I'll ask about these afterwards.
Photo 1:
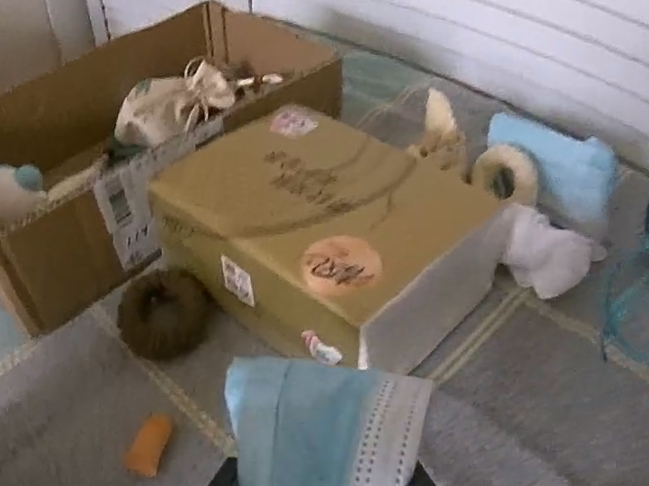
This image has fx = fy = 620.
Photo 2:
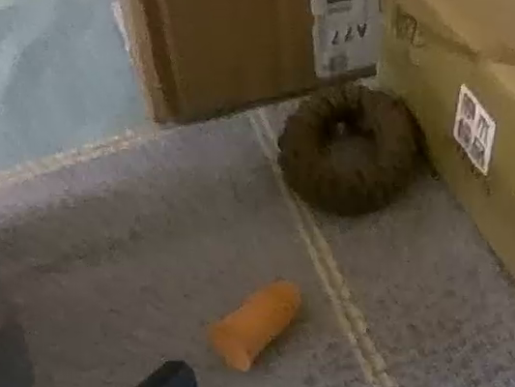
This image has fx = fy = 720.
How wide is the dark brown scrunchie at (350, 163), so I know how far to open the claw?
4.5 cm
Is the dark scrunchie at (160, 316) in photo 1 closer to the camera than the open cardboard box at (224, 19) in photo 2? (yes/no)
No
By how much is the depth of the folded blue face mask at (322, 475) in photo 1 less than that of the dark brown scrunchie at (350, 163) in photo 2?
9.4 cm
